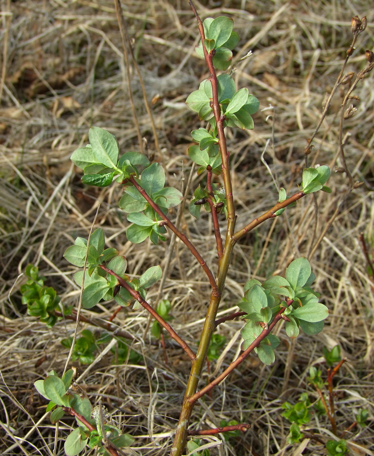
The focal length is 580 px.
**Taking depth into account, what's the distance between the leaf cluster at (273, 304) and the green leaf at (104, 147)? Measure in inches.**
5

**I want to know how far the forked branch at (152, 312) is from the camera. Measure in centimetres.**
35

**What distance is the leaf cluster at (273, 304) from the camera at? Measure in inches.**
13

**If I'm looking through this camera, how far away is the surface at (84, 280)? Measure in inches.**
14

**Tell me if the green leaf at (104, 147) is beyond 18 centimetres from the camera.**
Yes.

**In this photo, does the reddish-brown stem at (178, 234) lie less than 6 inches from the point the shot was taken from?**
No.

